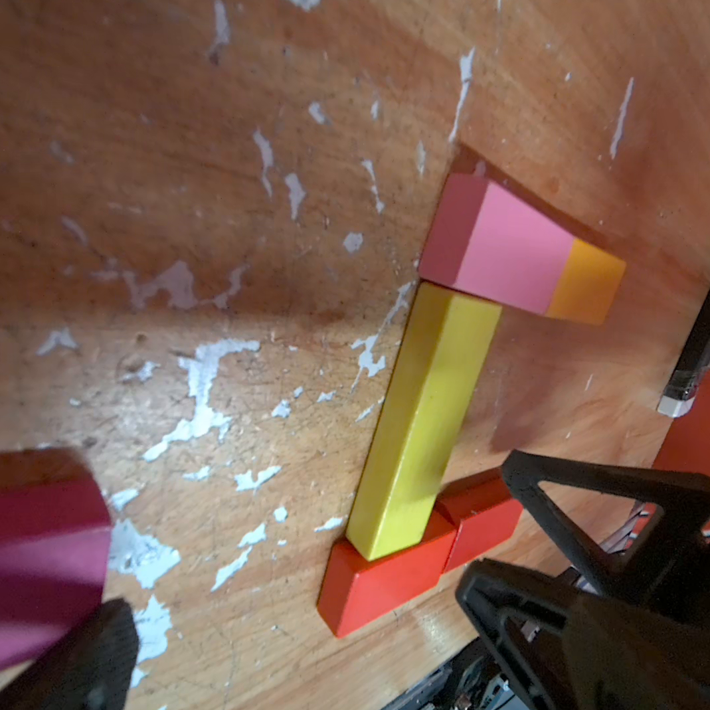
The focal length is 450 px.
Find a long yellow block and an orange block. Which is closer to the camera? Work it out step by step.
Long yellow block: at (451, 325), depth ≈ 13.3 cm
Orange block: at (366, 588), depth ≈ 15.8 cm
Depths: 13.3 < 15.8
Answer: long yellow block
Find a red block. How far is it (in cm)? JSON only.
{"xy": [481, 511], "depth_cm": 20.2}
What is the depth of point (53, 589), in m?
0.082
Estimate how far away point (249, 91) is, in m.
0.087
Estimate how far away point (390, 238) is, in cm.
12.4
